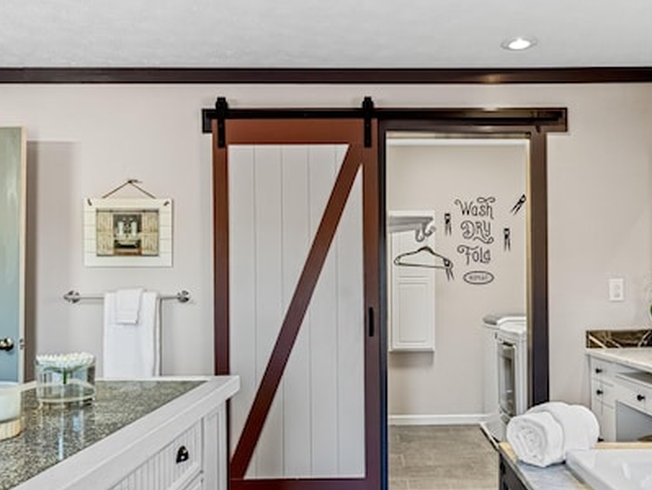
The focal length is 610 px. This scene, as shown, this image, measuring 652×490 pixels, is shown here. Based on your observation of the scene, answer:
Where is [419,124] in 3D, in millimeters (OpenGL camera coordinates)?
(538, 679, -3521)

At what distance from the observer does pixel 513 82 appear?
138 inches

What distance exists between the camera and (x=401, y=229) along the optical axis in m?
5.37

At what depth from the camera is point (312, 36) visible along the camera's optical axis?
311cm

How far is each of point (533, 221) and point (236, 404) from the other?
199 centimetres

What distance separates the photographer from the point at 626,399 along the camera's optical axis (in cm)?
285

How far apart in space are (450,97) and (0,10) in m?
2.21

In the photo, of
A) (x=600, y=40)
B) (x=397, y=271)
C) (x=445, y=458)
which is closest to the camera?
(x=600, y=40)

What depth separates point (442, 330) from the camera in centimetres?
537

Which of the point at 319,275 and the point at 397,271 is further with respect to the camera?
the point at 397,271

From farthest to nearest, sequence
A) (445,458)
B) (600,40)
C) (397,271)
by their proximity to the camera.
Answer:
(397,271) → (445,458) → (600,40)

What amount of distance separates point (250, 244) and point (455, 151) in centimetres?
254

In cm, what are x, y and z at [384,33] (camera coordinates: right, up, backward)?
(29, 101, -304)

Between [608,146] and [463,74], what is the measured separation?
936mm

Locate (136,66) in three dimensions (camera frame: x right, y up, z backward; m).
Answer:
(-1.03, 0.97, -3.61)

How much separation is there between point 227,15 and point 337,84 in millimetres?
854

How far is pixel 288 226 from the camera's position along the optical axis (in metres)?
3.52

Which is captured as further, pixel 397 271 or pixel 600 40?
pixel 397 271

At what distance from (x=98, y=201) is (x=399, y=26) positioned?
6.31 ft

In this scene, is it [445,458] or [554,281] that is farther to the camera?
[445,458]

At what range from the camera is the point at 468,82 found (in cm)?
352

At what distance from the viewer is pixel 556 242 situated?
342 cm

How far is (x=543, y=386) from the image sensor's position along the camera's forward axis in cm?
335
